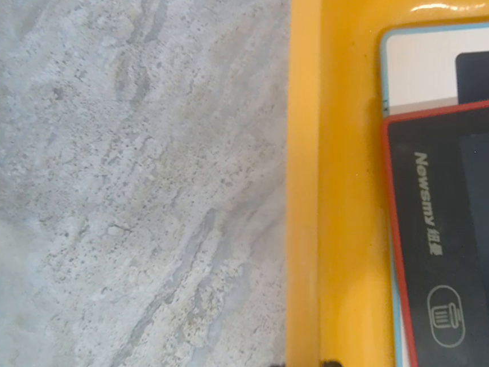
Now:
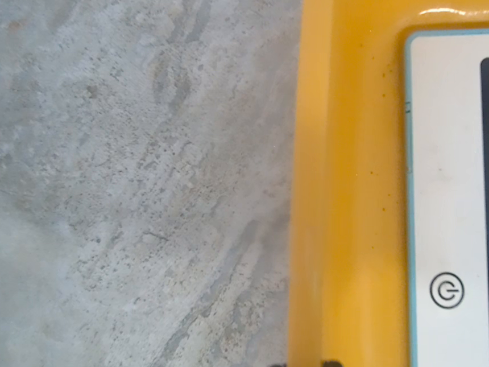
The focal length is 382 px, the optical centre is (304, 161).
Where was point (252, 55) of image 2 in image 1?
[207, 51]
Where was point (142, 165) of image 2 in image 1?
[106, 161]
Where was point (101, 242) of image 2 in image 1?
[69, 235]
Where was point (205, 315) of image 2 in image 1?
[168, 302]
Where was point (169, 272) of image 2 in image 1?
[134, 262]
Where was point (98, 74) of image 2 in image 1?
[63, 77]
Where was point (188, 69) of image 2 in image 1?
[147, 67]
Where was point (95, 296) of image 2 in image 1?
[64, 288]
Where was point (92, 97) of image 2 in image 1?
[59, 98]
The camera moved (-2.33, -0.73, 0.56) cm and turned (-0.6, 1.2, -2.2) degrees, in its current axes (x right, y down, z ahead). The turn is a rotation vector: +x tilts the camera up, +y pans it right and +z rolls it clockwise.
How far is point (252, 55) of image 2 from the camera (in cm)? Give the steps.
Match in image 1: (207, 51)
Lens distortion: small, but non-square pixels can throw off triangulation
Estimated depth ~ 16.9 cm
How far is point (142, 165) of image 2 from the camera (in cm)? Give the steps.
Match in image 1: (106, 161)
Lens distortion: small
Without the rotation = (106, 161) rotated by (0.6, -1.2, 2.2) degrees = (96, 149)
Disparity in x = 96 - 142 = -46 px
Pixels from centre = 96 - 304 = -208 px
Depth = (focal length * move right - pixels from centre * move ahead) / disparity = (382 * (-2.33) - (-208) * 0.56) / (-46) = (-890.06 - (-116.48)) / (-46) = -773.58 / (-46) = 16.8 cm
